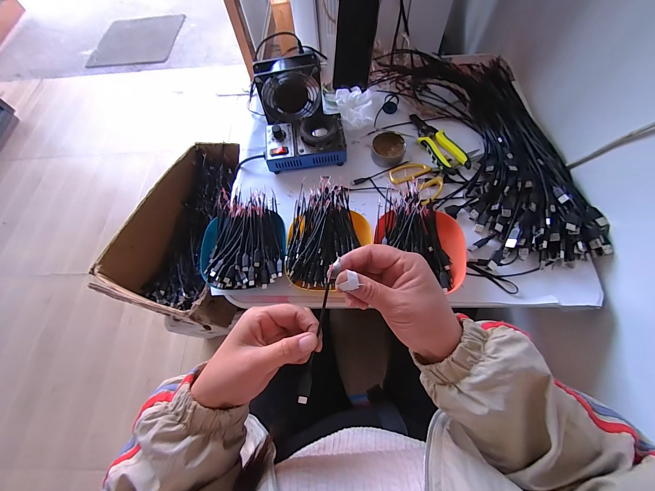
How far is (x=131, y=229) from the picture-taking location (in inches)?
26.64

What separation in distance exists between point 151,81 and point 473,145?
1.59 meters

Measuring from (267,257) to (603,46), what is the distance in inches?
23.50

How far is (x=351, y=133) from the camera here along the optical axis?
0.57 meters

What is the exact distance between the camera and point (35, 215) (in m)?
1.15

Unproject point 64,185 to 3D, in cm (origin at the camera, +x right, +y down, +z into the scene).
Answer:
(-111.8, -25.4, 120.3)

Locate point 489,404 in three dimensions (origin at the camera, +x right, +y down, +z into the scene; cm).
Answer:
(13.1, 12.9, 22.9)

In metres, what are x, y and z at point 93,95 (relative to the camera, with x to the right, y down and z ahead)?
(-1.177, -0.753, 1.420)

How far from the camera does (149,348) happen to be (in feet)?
2.92

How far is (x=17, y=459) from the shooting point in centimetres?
83.0

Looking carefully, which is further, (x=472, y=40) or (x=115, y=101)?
(x=115, y=101)

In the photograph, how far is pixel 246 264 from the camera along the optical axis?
1.406ft

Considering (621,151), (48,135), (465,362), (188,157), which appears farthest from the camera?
(48,135)

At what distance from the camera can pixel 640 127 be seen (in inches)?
14.24

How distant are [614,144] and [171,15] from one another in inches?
89.66

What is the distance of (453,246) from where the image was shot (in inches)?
17.35

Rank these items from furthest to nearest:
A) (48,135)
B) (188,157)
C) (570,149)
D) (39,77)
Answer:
(39,77)
(48,135)
(188,157)
(570,149)

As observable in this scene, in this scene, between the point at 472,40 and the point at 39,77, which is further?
the point at 39,77

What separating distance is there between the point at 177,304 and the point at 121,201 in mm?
816

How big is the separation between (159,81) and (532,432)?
6.046ft

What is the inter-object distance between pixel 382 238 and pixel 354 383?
0.58m

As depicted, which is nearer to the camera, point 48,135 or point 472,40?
point 472,40

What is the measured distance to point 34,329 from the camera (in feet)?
3.16
